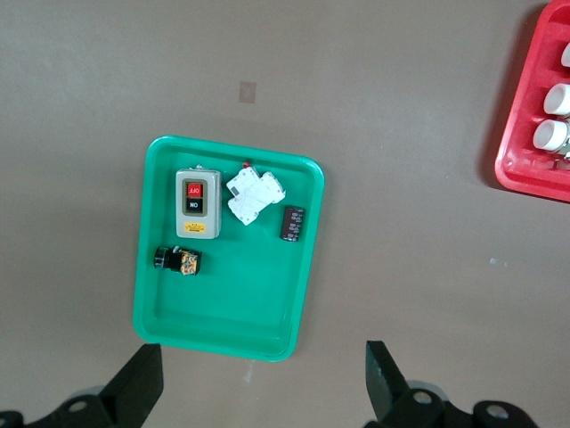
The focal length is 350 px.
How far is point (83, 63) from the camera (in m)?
0.504
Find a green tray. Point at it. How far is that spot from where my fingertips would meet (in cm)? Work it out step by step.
Where the fingertips would meet: pixel (266, 348), depth ~ 16.4 cm
Green tray: pixel (240, 308), depth ~ 57.5 cm
Forward = object depth - fingertip depth = 57.5 - 16.4 = 41.1 cm
Right of the fingertips ~ -6.8 cm
Down from the fingertips ~ 8.8 cm
Distance = sqrt(forward**2 + right**2 + down**2) = sqrt(41.1**2 + (-6.8)**2 + 8.8**2) = 42.6 cm
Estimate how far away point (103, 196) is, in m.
0.542
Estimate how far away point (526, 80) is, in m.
0.479
